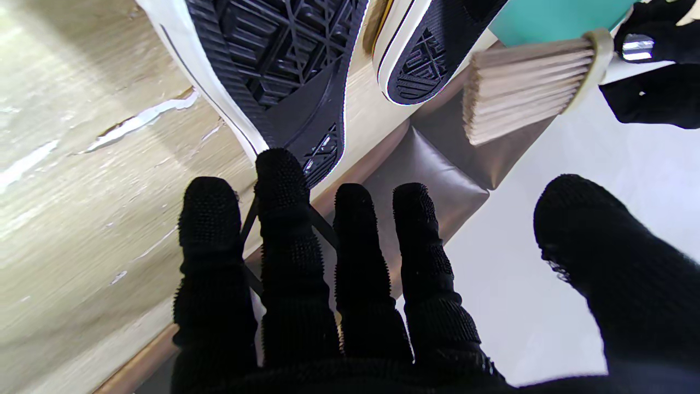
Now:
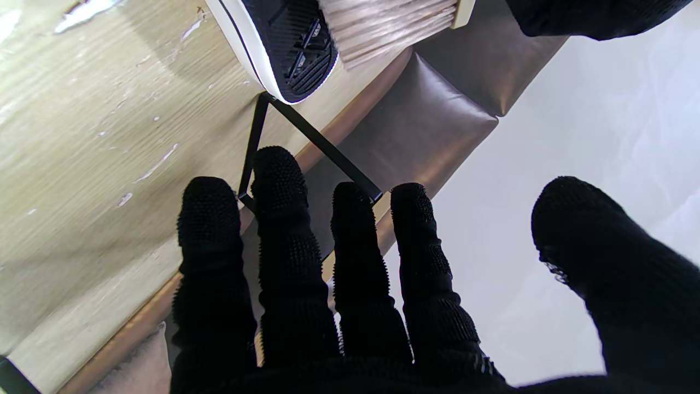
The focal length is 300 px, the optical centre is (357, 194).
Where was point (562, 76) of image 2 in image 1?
[547, 156]
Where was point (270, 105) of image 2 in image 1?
hidden
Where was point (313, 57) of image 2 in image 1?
[320, 160]
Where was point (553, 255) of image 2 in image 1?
on the gripper
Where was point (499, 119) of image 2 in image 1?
[489, 192]
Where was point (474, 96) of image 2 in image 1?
[466, 170]
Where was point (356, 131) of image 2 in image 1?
hidden
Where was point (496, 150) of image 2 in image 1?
[487, 223]
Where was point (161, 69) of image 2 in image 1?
[176, 166]
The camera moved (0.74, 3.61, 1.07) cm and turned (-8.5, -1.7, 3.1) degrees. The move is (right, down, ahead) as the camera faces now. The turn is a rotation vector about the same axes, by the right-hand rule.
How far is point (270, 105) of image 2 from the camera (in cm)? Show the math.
Same point in image 1: hidden, so can't triangulate
Depth: about 31.0 cm
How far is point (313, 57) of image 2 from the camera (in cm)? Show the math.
Same point in image 1: (320, 160)
Lens distortion: small
Without the rotation = (320, 160) rotated by (8.5, 1.7, -3.1) degrees = (325, 116)
Disparity in y = 116 - 57 = 59 px
Pixels from centre = 116 - 194 = -78 px
Depth = (focal length * move down - pixels from centre * move ahead) / disparity = (300 * 3.61 - (-78) * 1.07) / 59 = (1083 - (-83.46)) / 59 = 1166.46 / 59 = 19.8 cm
